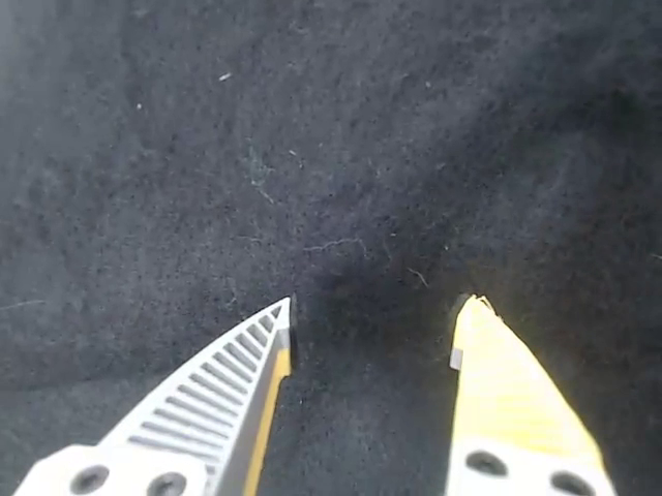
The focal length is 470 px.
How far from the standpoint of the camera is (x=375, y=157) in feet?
0.44

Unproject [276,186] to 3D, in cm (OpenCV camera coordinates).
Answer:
(-1.3, -1.6, 13.8)

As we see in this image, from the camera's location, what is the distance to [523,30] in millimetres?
125

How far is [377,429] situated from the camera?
0.485 ft

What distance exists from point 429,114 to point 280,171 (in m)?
0.04

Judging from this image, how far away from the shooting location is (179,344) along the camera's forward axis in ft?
0.49

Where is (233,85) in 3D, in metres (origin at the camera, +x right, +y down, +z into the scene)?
(-0.025, -0.045, 0.134)

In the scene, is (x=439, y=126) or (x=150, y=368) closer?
(x=439, y=126)

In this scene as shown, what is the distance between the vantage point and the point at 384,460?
14.9cm

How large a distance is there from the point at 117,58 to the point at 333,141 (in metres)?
0.07

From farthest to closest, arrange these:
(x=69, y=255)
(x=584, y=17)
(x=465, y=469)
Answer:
1. (x=69, y=255)
2. (x=584, y=17)
3. (x=465, y=469)

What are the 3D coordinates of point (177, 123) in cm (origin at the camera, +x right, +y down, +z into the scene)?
(-4.2, -3.5, 13.8)

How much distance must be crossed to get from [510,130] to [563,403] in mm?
73

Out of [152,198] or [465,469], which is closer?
[465,469]

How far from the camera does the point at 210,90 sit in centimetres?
13.5

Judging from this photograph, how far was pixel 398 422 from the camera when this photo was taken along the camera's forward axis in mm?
147

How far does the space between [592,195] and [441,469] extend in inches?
3.68

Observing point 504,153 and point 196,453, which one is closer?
point 196,453

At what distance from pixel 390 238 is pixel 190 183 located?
0.06 metres

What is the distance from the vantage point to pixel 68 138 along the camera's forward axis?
0.465 ft

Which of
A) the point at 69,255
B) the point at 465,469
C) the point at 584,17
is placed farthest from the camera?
the point at 69,255

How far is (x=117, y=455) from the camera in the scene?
74mm
